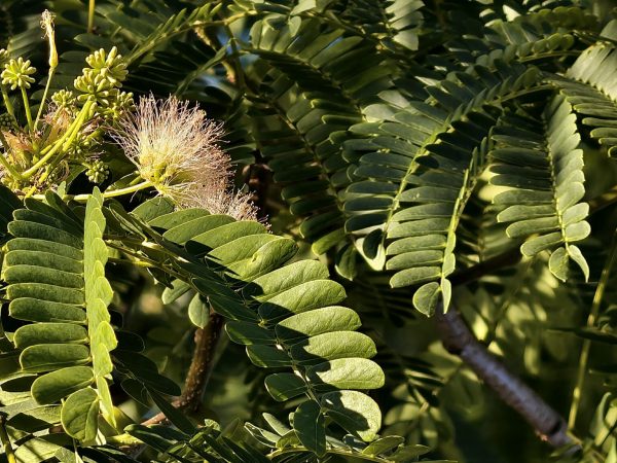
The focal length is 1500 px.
Is the brown branch at (501, 379)'s width bigger than 4 cm? No.
Quick question, how long is the green frond at (275, 313)? Reply in plain English. At full length, the green frond at (275, 313) measures close to 13.2 cm.
Which sits further from the lens, the green flower bud cluster at (102, 77) or the brown branch at (501, 379)? Reply in plain English. Depth comparison of the brown branch at (501, 379) and the green flower bud cluster at (102, 77): the farther is the brown branch.
Camera distance of the green frond at (275, 313)? Reply in plain English. The depth at the green frond at (275, 313) is 63.7 cm.
